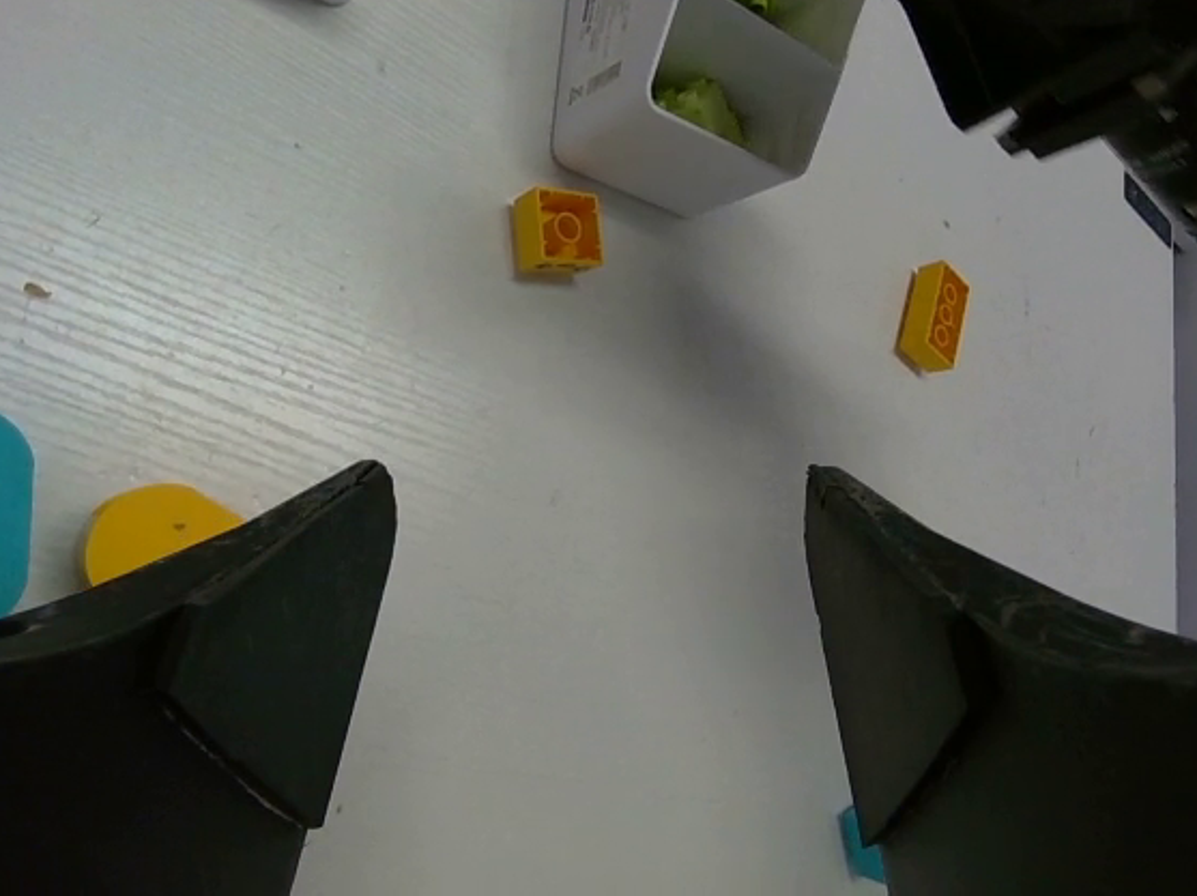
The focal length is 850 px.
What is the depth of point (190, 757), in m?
0.08
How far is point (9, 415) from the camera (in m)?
0.25
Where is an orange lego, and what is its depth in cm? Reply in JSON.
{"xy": [935, 310], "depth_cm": 52.9}
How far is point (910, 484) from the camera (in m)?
0.52
